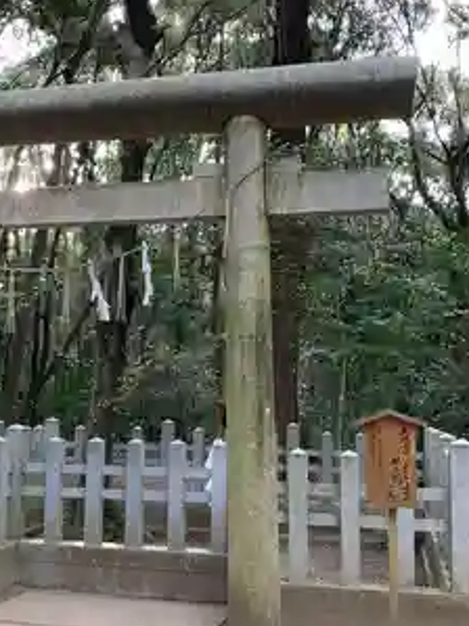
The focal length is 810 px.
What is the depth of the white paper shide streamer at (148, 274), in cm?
456.6
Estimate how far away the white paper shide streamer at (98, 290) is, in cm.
461.5
